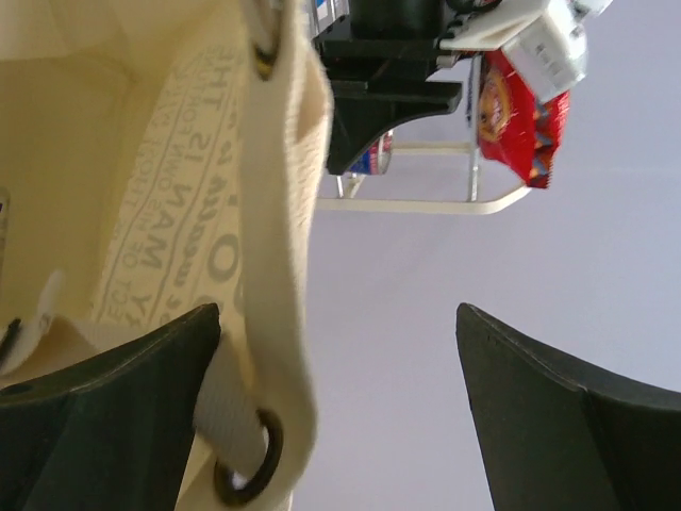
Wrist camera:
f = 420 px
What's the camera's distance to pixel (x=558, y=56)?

Its depth is about 21.0 centimeters.

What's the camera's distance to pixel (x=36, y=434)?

Its depth is about 6.0 centimeters.

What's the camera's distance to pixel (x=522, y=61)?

Its depth is about 22.1 centimeters.

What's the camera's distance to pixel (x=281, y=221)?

Its depth is about 10.1 centimeters.

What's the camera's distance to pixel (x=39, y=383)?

Its depth is about 7.8 centimeters.

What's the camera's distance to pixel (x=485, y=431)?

Its depth is about 11.8 centimeters.

